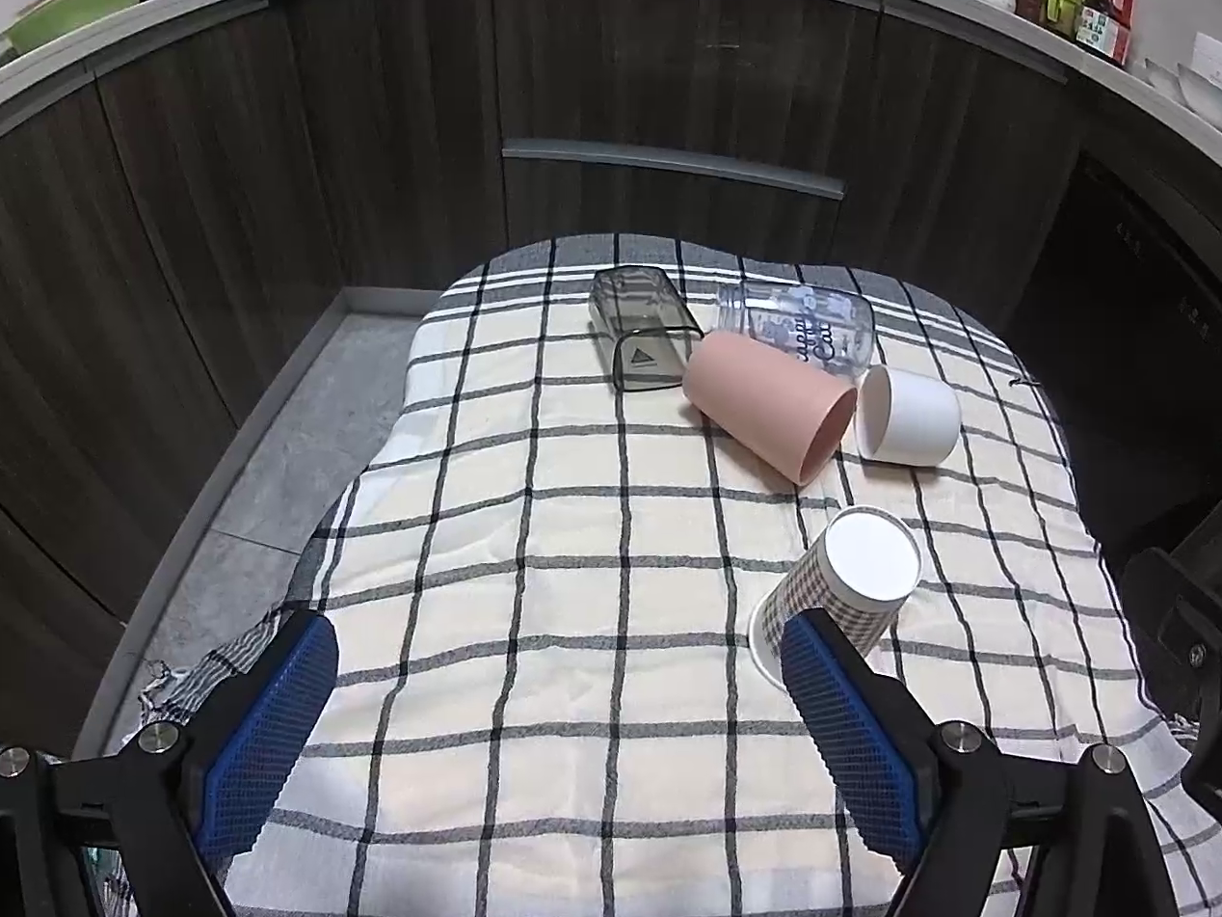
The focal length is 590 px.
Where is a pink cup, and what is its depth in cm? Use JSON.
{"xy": [787, 410], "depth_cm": 34.4}
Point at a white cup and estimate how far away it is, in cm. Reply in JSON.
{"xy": [905, 418], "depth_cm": 34.7}
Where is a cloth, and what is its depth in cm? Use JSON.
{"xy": [552, 814], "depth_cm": 24.6}
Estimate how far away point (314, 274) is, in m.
1.105
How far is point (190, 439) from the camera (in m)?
0.820
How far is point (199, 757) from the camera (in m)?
0.062
